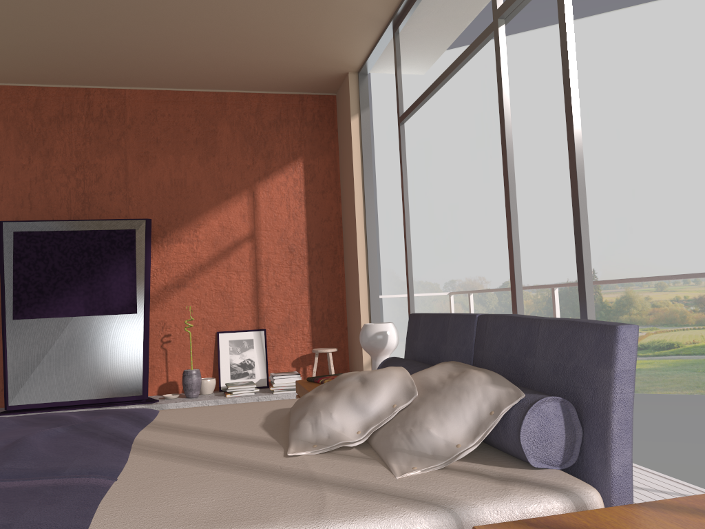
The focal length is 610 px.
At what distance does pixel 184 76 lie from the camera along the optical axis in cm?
555

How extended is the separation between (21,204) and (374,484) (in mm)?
5087

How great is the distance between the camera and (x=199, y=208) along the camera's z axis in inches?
229

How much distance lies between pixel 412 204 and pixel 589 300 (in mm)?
21191

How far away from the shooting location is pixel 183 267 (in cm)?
574

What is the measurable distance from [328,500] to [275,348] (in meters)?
4.53

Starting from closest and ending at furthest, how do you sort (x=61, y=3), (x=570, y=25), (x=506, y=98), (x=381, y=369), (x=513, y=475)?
(x=513, y=475) → (x=381, y=369) → (x=570, y=25) → (x=506, y=98) → (x=61, y=3)

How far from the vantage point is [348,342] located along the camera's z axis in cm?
605

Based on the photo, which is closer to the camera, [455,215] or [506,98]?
[506,98]

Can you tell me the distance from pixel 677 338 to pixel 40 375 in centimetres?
1925

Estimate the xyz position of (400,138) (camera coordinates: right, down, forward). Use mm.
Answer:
(365, -964, 4657)

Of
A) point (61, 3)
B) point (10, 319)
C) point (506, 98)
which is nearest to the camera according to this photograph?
point (506, 98)

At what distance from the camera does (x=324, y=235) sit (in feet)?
19.9

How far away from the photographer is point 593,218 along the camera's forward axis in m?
20.5

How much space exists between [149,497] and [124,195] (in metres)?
4.63

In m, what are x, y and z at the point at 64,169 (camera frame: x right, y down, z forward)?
(-2.63, -0.86, 5.57)

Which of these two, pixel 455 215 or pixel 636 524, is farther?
pixel 455 215

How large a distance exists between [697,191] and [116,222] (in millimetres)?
19058

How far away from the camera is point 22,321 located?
5.00 m

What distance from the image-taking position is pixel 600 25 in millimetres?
20634

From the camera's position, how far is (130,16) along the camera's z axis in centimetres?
439

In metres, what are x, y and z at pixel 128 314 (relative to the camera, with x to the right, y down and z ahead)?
(-1.90, 0.42, 5.19)

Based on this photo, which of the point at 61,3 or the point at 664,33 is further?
the point at 664,33
